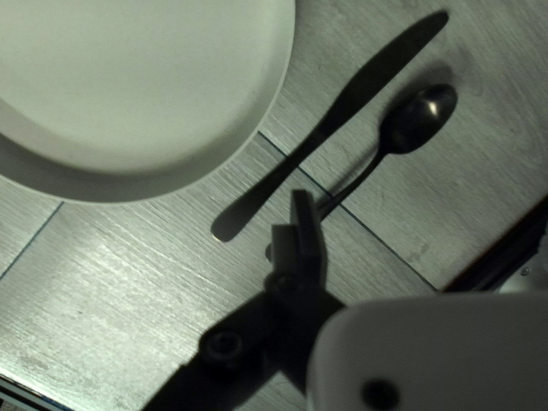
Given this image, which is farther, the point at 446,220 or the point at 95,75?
the point at 446,220

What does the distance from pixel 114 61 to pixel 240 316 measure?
23.6 cm

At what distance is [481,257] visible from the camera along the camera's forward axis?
386 millimetres

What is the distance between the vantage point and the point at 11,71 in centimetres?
27.0

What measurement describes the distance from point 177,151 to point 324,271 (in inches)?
8.51

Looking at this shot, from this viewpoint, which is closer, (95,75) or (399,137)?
(95,75)

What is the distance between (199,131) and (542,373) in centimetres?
26.7

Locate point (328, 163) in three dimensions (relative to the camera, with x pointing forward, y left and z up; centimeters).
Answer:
(33.1, -4.4, 3.4)

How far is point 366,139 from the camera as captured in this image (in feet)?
1.079

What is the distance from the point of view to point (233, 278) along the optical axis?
357mm

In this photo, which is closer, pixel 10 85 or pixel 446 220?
pixel 10 85

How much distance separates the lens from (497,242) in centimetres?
38.3

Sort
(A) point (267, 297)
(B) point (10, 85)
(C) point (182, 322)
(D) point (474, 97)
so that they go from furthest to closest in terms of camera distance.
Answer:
(C) point (182, 322) > (D) point (474, 97) > (B) point (10, 85) > (A) point (267, 297)

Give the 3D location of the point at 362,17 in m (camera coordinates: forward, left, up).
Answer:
(0.294, -0.063, 0.134)

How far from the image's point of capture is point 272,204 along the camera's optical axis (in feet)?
1.106

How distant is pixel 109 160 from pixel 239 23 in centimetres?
13.6

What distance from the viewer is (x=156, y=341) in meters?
0.369

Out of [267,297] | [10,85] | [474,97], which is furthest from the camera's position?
[474,97]

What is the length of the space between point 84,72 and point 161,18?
0.212ft

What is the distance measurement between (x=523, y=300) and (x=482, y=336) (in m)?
0.015

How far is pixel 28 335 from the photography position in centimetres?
34.9

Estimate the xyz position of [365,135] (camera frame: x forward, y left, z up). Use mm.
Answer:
(328, -73, 56)

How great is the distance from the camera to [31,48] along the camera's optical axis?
26.6cm
